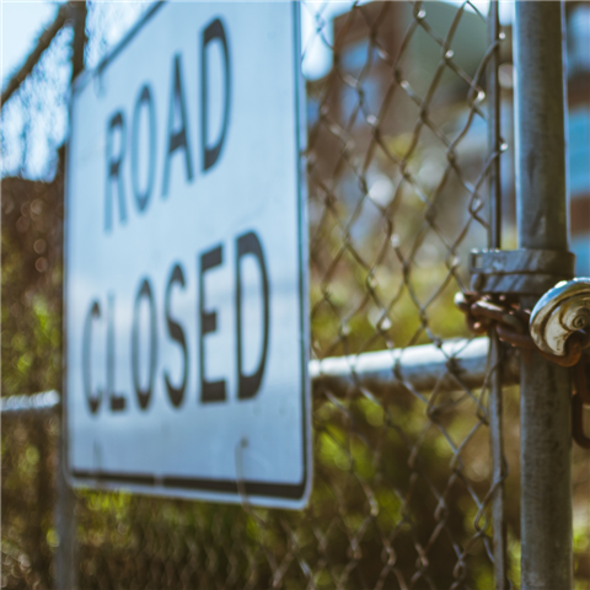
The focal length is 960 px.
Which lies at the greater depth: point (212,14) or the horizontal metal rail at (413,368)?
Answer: Point (212,14)
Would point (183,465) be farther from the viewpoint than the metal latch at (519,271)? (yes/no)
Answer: Yes
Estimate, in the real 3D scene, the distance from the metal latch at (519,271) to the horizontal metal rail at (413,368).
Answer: 16.6cm
